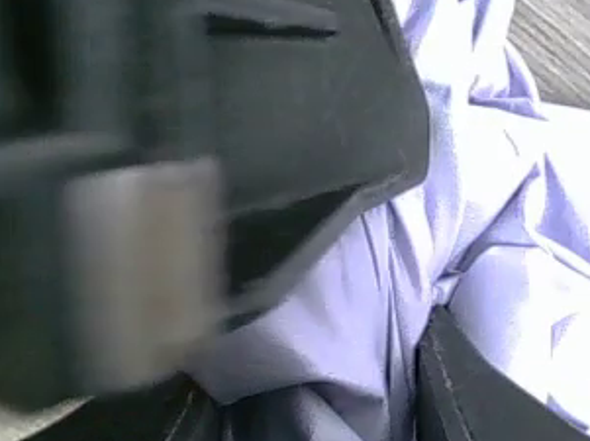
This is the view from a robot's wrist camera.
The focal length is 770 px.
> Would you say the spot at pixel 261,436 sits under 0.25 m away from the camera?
yes
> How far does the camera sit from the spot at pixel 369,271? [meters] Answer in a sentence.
From the viewpoint of this photo, the spot at pixel 369,271 is 0.112 m away.
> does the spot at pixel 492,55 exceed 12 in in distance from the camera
no
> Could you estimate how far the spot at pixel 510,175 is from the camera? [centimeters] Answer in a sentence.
Measured from the camera, the spot at pixel 510,175 is 14.7 cm away.
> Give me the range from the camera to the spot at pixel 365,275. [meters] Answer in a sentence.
Measured from the camera, the spot at pixel 365,275 is 0.111 m away.
